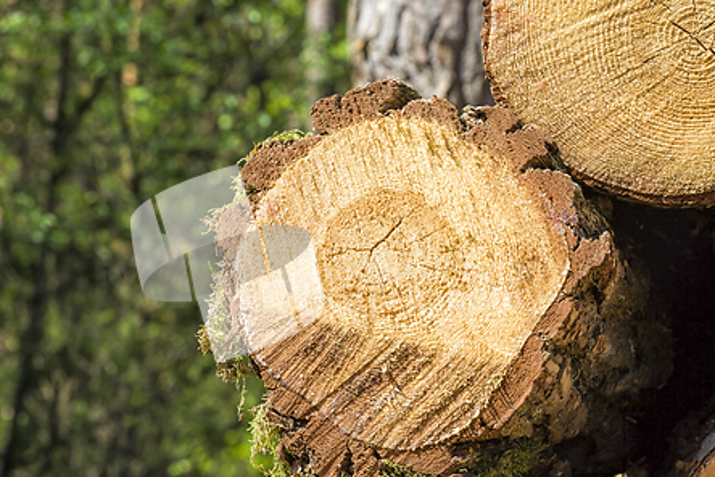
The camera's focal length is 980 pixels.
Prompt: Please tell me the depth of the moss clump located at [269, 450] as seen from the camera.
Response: 36.6 in.

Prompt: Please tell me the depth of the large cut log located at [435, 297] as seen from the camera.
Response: 32.6 in.

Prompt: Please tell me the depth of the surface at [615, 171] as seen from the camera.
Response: 33.3 in.

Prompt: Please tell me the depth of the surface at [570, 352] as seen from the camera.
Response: 32.6 in.

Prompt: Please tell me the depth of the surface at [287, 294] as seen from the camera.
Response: 33.6 in.

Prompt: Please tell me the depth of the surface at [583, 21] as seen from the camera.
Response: 32.8 in.

